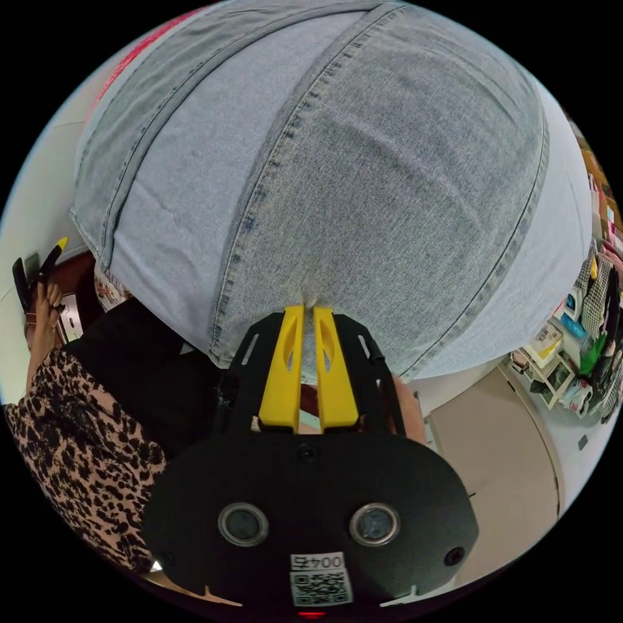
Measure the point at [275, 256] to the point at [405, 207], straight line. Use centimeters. 12.3
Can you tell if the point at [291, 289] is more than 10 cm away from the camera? Yes.
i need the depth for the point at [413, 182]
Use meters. 0.111
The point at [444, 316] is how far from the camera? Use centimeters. 16.8
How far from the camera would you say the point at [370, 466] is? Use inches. 1.6
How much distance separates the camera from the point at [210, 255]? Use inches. 6.4
